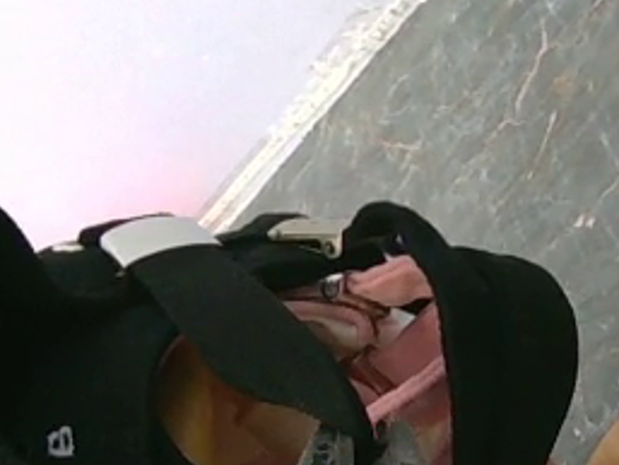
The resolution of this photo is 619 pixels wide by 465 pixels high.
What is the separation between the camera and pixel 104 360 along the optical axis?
0.508ft

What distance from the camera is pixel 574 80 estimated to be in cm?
43.0

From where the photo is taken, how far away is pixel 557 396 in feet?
0.491

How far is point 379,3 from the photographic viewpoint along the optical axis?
1.991 ft

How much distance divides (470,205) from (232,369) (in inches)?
14.25

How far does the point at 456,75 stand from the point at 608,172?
0.159m

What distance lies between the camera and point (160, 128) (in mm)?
766

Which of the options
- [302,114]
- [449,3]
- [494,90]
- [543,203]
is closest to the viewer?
[543,203]

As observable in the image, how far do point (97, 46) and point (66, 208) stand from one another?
0.876ft

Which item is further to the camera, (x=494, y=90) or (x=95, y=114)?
(x=95, y=114)

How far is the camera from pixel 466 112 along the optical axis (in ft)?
1.696

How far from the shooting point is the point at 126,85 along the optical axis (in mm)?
713

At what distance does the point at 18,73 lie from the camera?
708 millimetres

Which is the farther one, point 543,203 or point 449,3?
point 449,3

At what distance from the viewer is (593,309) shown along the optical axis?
383mm

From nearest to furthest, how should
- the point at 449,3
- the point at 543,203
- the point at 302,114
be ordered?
the point at 543,203 → the point at 449,3 → the point at 302,114

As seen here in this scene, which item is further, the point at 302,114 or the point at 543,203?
the point at 302,114

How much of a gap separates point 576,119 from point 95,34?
1.196ft

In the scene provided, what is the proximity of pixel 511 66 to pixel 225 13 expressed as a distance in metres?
0.222

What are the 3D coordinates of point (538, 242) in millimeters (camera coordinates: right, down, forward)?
(106, 5, 429)

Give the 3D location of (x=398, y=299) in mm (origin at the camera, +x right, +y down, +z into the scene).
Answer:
(15, 12, 161)

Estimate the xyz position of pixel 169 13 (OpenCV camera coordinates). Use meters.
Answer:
(-0.089, -0.139, 0.636)
